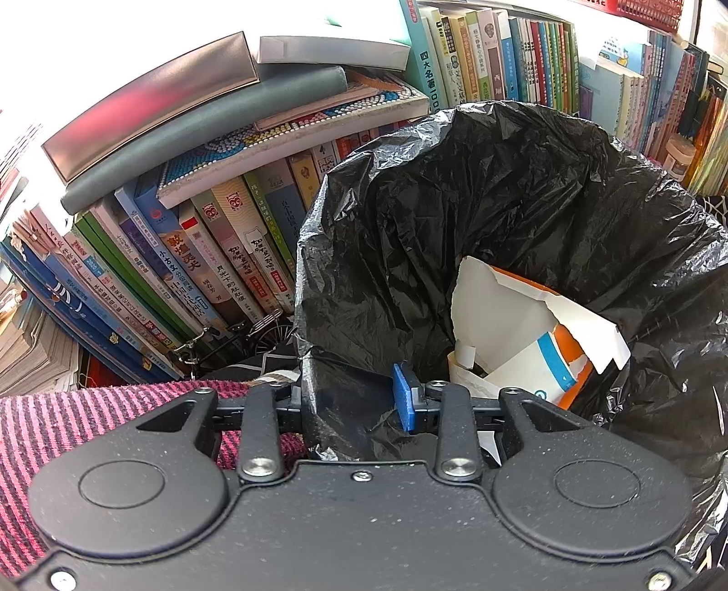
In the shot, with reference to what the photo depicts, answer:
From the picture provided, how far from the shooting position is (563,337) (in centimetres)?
24.4

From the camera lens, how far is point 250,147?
0.651 ft

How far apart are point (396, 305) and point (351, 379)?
97 millimetres

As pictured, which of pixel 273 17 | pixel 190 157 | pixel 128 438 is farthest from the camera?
pixel 273 17

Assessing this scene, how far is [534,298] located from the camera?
27.5 centimetres

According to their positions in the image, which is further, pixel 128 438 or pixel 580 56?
pixel 580 56

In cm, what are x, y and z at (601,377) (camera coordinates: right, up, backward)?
(20.0, -7.1, -22.2)

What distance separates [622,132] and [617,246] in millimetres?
202

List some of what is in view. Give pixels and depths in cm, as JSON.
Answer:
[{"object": "torn carton", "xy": [537, 328], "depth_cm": 26.8}, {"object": "bag", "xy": [455, 218], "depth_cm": 23.9}]

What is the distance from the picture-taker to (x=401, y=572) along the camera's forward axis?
1.36 inches

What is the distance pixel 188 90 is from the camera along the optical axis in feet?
0.543

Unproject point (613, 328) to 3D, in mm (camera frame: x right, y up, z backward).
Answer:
(203, -29, -216)

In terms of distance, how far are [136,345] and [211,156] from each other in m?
0.188

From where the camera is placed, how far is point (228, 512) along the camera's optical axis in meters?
0.046

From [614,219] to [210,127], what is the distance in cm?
29.5

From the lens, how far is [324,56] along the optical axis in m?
0.172

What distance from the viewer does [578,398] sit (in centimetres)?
23.1

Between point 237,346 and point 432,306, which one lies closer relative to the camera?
point 432,306
